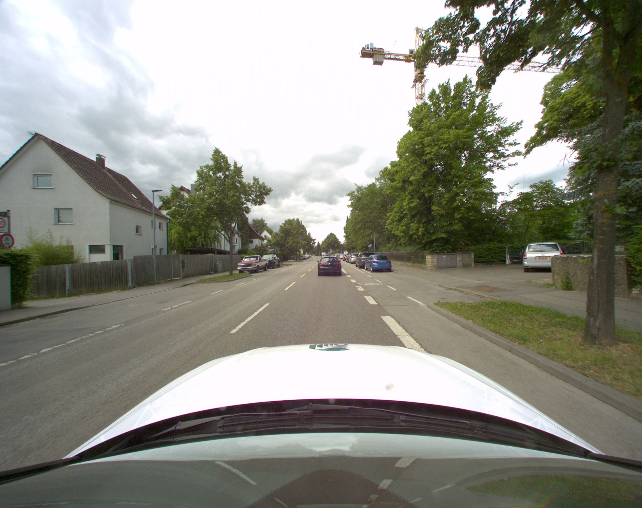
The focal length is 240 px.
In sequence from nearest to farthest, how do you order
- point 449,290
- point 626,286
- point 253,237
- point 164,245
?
point 626,286, point 449,290, point 164,245, point 253,237

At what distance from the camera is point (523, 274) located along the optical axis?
12294 mm

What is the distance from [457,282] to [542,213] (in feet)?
48.2

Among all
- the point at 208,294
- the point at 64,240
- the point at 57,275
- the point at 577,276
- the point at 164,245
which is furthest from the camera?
the point at 164,245

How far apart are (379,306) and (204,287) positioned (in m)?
11.3

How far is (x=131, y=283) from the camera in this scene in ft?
47.9

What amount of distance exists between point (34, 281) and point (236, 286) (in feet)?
24.9

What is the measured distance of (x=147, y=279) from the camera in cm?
1575

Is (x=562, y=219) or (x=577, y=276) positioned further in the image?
(x=562, y=219)

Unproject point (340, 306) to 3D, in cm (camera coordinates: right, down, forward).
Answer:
(44, 155, 700)

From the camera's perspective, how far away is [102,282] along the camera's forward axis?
47.1ft

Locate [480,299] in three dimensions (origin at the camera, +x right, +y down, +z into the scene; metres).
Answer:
(5.11, 1.52, 7.91)

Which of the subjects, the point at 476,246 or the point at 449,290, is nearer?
the point at 449,290

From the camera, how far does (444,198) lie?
56.0 feet

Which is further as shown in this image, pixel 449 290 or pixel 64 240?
pixel 64 240

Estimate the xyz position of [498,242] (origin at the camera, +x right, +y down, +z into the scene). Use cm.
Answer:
(1490, -86, 2069)

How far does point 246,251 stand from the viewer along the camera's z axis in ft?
138

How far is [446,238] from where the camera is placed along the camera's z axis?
19032 millimetres

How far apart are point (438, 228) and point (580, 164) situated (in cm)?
1635

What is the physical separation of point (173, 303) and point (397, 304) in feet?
25.5

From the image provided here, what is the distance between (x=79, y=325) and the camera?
6188mm

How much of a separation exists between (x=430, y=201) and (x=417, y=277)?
26.5 feet

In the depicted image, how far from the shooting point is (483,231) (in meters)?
19.8
